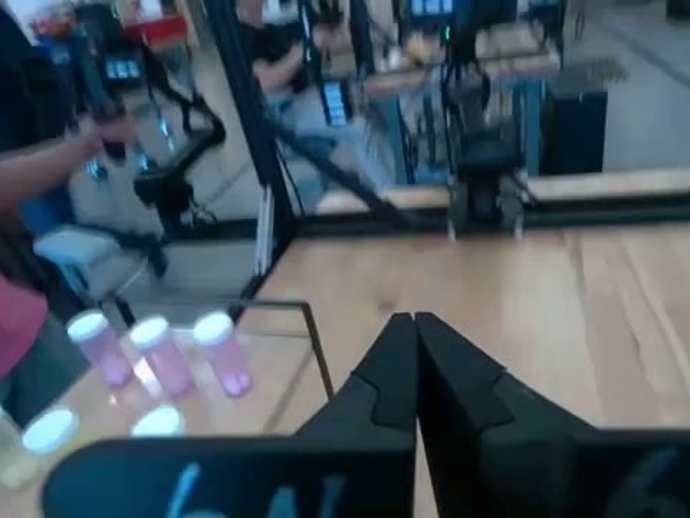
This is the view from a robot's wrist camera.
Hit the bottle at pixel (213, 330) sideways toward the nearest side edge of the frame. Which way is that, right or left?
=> Left
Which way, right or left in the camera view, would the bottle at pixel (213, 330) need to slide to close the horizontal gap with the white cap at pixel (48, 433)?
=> Left
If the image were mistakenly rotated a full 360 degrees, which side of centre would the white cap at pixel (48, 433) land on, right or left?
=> Left
